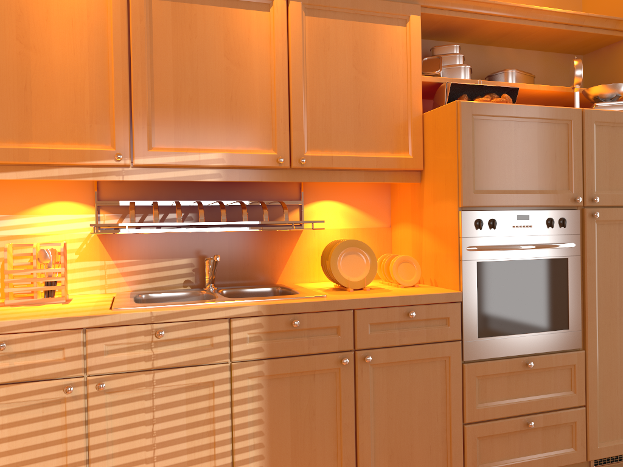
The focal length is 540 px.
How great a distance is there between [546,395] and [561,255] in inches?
22.9

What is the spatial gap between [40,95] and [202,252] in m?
0.88

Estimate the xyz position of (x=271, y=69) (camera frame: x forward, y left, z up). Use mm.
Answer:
(2125, 157, 646)

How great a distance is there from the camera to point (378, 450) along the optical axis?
1.99 meters

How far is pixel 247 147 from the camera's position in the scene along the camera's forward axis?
210 cm

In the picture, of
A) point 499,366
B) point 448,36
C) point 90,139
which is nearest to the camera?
point 90,139

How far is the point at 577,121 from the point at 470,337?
3.32 feet

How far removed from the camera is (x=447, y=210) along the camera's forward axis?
2.17 m

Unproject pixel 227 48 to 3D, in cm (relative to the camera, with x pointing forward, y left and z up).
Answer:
(207, 32, 71)

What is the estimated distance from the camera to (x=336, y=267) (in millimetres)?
2177

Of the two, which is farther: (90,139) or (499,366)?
(499,366)

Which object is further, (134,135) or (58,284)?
(58,284)

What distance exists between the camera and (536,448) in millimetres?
2207

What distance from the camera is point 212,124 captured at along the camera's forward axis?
2058 millimetres

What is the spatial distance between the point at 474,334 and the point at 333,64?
1.22 meters

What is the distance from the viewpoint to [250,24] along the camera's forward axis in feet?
6.89

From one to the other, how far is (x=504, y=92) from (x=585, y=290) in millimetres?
935

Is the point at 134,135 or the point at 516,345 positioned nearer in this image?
the point at 134,135

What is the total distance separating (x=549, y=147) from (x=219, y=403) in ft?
5.36

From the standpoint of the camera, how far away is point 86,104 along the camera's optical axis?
1920mm

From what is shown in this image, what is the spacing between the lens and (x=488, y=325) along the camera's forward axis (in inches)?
83.8

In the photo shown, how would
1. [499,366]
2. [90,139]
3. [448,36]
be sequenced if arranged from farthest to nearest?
[448,36] → [499,366] → [90,139]

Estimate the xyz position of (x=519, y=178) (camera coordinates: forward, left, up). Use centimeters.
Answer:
(217, -84, 22)
